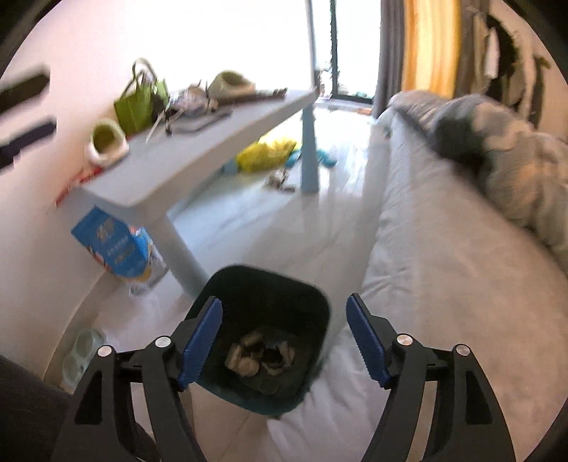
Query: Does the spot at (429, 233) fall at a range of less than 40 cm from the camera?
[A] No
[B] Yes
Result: B
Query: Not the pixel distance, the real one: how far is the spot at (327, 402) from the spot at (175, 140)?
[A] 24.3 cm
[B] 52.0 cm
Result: B
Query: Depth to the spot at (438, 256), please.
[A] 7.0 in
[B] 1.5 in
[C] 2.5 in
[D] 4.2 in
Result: A
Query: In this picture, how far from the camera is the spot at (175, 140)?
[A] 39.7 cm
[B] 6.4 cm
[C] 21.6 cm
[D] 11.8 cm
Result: A
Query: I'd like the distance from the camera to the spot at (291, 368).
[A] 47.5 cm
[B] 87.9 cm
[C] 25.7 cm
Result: A
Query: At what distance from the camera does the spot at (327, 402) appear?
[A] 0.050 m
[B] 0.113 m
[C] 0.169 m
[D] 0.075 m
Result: C
